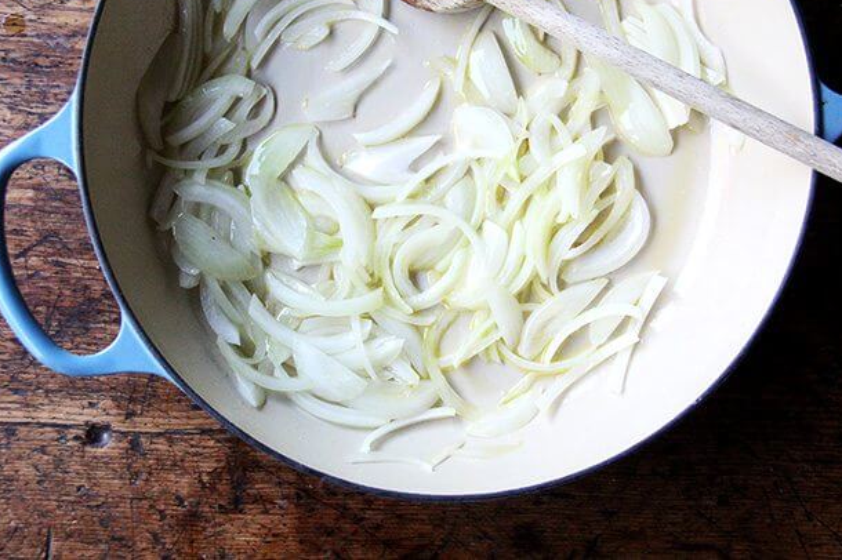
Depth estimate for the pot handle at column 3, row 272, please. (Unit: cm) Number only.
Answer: 58.6
